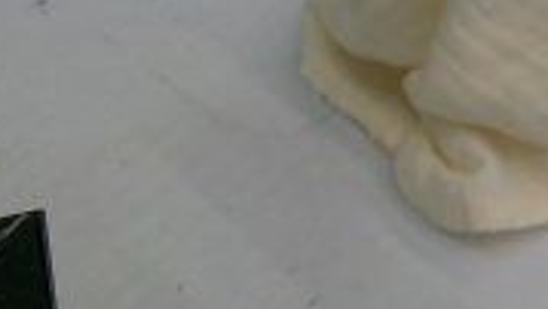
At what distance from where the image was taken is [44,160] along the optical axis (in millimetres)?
263

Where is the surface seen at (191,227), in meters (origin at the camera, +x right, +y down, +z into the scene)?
(-0.030, 0.027, 0.236)

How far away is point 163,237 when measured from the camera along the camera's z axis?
233 millimetres

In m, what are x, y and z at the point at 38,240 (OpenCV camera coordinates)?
(-0.034, 0.013, 0.095)

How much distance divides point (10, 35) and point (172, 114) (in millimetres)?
106

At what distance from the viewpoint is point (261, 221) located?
0.236 m

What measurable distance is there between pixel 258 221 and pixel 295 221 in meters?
0.013

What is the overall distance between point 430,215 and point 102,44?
6.84 inches

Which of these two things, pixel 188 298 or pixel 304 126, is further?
pixel 304 126

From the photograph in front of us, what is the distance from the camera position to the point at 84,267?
0.739ft

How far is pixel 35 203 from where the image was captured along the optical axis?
0.247m

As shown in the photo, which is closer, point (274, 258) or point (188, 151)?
point (274, 258)

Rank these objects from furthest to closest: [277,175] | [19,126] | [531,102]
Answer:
[19,126], [277,175], [531,102]

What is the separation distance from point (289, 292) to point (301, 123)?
0.261 ft

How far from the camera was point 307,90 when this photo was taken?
0.937 ft

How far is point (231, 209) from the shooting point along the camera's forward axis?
24.0 centimetres

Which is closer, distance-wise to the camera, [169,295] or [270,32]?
[169,295]

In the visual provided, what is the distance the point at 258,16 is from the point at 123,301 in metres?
0.162

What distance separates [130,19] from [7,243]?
0.838ft

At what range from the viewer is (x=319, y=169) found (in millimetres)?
252

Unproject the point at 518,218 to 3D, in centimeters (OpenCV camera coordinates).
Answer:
(8.2, 2.2, 22.2)

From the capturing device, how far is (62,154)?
26.5cm

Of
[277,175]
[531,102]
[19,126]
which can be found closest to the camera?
[531,102]
